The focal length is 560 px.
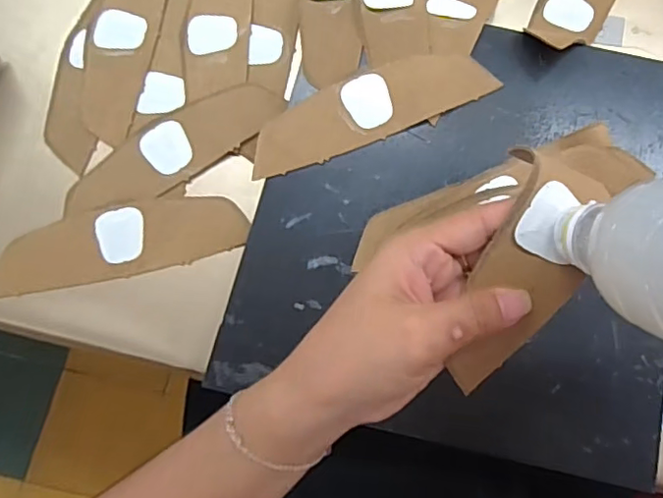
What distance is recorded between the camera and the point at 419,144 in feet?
1.32

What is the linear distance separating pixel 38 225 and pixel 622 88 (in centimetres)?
45.1

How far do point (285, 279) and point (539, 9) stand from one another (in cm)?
29.5

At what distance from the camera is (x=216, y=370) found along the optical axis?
0.41 metres

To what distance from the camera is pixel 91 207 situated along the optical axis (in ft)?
1.49

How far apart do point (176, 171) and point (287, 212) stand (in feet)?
0.32

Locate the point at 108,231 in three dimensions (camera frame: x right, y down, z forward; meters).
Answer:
(-0.159, -0.017, 0.450)

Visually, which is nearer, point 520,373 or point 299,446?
point 299,446

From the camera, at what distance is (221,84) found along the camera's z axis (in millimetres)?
450

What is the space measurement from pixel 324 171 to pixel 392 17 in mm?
130

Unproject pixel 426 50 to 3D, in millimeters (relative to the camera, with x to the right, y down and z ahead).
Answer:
(72, -151, 403)

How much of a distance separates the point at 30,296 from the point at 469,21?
38.5cm

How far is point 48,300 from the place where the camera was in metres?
0.46

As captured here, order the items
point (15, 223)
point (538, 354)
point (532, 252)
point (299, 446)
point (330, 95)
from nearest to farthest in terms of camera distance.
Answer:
point (532, 252)
point (299, 446)
point (538, 354)
point (330, 95)
point (15, 223)

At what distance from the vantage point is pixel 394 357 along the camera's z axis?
23.5cm

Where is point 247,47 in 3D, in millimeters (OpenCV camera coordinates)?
(-66, -163, 449)

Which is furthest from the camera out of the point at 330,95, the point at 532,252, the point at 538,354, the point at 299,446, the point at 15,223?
the point at 15,223

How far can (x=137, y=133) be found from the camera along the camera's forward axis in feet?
1.50

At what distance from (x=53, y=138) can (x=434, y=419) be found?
35.4cm

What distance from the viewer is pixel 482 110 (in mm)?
396

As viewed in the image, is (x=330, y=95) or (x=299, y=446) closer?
(x=299, y=446)

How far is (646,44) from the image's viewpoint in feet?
1.32
